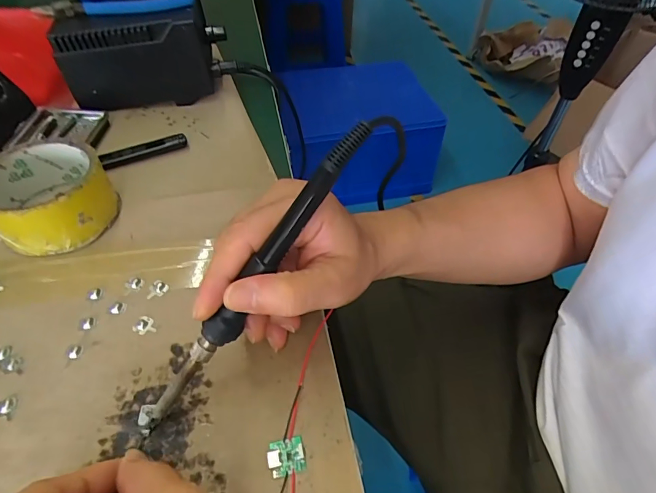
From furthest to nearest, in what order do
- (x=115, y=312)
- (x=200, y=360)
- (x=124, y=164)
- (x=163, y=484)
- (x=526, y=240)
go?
1. (x=124, y=164)
2. (x=526, y=240)
3. (x=115, y=312)
4. (x=200, y=360)
5. (x=163, y=484)

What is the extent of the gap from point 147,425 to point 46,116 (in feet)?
1.114

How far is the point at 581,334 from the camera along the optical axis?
1.077 ft

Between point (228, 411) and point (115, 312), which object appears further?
point (115, 312)

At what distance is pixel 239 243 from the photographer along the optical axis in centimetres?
22.3

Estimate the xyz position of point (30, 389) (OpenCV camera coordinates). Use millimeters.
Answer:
(-177, 84, 254)

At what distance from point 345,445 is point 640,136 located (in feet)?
0.880

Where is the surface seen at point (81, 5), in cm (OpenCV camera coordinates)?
(-24.4, -23.8, 39.7)

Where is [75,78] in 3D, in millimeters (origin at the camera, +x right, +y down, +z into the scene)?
(-252, -167, 405)

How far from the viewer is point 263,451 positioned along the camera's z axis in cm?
23.8

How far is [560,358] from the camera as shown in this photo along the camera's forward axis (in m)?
0.341

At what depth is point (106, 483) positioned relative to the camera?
0.679 feet

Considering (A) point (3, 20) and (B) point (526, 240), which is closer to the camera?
(B) point (526, 240)

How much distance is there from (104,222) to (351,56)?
7.609 ft

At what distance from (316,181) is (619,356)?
25.4 cm

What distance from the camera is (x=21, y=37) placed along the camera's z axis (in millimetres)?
474

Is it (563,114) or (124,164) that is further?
(563,114)

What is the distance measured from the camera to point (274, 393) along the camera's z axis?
257mm

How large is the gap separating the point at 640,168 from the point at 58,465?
1.249 ft

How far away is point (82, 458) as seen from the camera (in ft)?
0.766

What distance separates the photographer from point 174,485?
17.6 centimetres

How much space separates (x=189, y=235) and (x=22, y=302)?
11.8 cm

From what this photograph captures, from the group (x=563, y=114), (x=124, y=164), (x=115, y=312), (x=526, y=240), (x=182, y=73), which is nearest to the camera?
(x=115, y=312)
